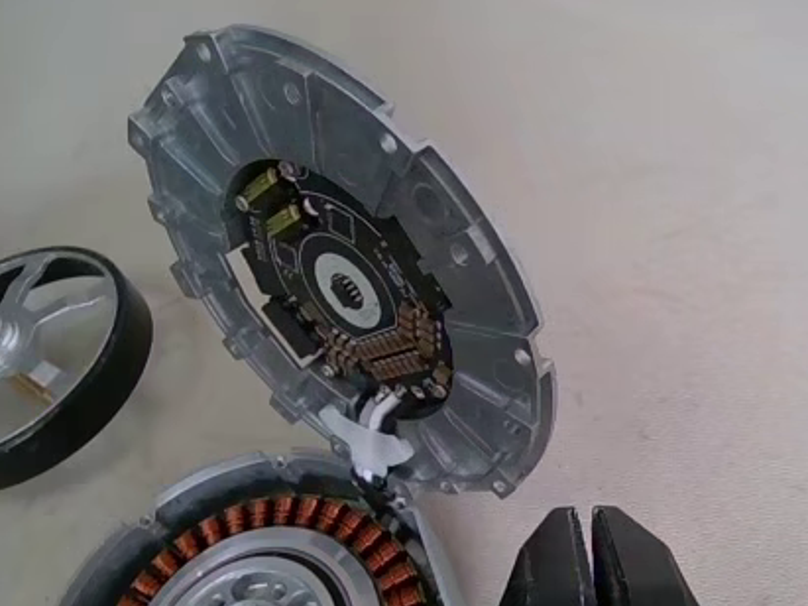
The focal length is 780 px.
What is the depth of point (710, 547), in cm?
17.2
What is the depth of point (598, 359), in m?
0.21
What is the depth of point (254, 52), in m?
0.11
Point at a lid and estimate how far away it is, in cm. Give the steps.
Pixel: (343, 258)
Edges: (180, 53), (516, 485)
Size in the image = sqrt((516 - 180)^2 + (485 - 53)^2) = 547 px
True size ≈ 8.6 cm
Depth = focal length * true size / size in the image = 780 * 8.6 / 547 = 12.3 cm
